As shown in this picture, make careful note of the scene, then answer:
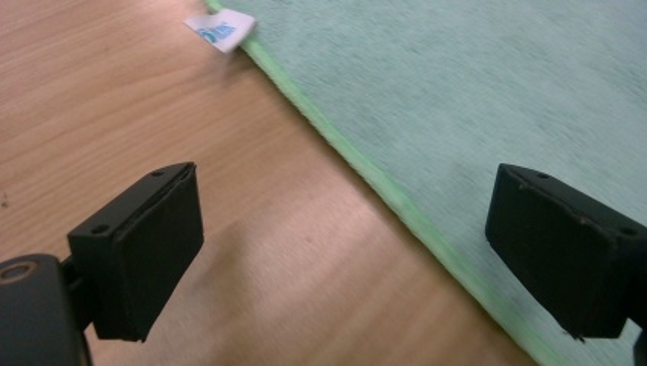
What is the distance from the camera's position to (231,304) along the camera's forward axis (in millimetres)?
105

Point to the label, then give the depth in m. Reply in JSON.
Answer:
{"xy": [218, 29], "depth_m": 0.152}

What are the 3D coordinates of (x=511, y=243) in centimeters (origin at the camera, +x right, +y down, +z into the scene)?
(4.9, 1.5, 8.5)

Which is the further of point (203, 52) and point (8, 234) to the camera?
point (203, 52)

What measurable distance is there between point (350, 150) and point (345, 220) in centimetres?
2.9

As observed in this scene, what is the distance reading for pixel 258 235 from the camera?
0.376 feet

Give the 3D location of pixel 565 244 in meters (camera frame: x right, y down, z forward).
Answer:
(0.051, 0.013, 0.069)

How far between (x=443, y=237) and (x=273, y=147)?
71mm

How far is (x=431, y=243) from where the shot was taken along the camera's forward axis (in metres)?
0.113

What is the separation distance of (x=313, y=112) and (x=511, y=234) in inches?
3.37

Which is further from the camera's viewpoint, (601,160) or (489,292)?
(601,160)

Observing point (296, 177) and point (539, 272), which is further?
point (296, 177)

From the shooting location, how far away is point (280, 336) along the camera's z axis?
0.331 feet

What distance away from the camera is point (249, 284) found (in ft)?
0.353

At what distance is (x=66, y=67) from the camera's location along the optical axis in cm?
15.0

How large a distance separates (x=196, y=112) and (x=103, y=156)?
4.0 cm

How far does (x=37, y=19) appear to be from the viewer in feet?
0.540

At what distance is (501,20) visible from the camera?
160 millimetres
